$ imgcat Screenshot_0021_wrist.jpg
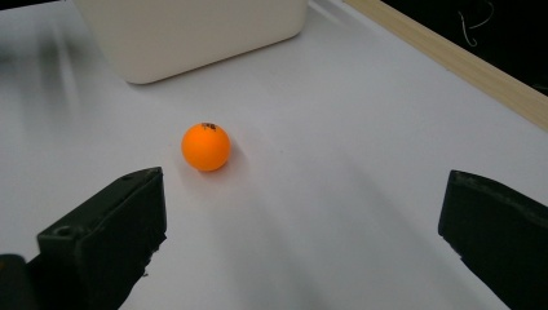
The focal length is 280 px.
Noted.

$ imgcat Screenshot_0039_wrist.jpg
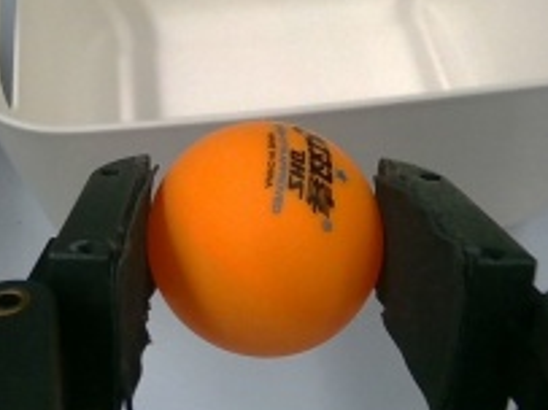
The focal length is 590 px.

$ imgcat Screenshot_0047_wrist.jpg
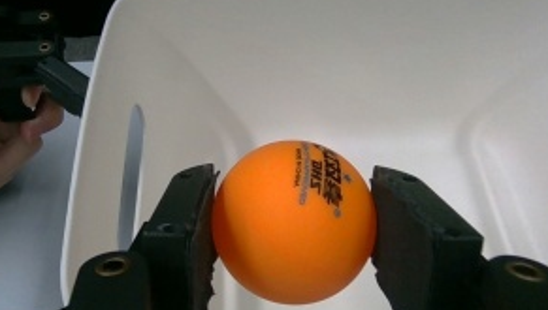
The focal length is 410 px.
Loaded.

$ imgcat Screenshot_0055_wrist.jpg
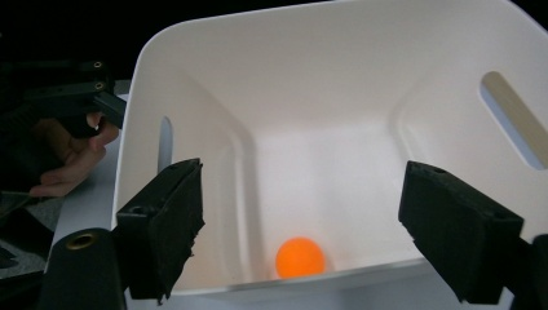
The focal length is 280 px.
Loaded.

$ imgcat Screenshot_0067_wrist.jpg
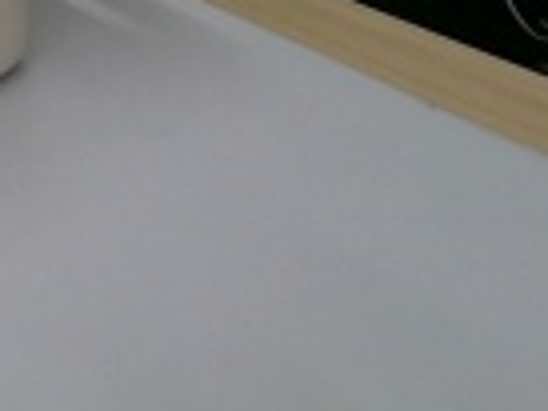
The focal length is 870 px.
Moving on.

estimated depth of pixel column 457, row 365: 29cm
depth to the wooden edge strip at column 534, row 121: 44cm
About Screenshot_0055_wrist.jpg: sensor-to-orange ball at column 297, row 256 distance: 23cm
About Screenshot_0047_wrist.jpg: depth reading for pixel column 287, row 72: 26cm
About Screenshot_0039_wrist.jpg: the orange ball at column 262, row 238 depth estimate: 7cm
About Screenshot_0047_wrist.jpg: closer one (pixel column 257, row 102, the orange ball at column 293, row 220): the orange ball at column 293, row 220
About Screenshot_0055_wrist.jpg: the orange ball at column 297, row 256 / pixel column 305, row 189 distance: 8cm
